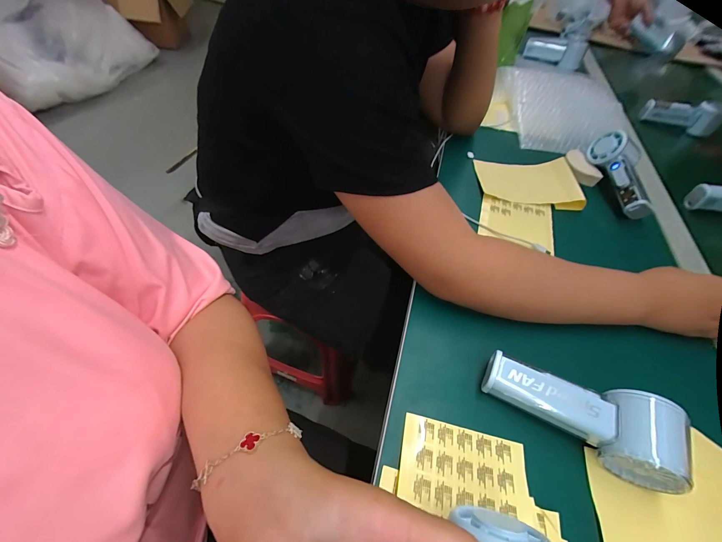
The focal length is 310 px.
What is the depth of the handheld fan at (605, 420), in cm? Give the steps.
Edge pixels: (480, 384), (691, 455)
Physical size: about 19.3 cm
Size in pixels = sqrt((691 - 480)^2 + (455 - 384)^2) = 223 px
Depth = focal length * physical size / size in pixels = 310 * 19.3 / 223 = 26.8 cm
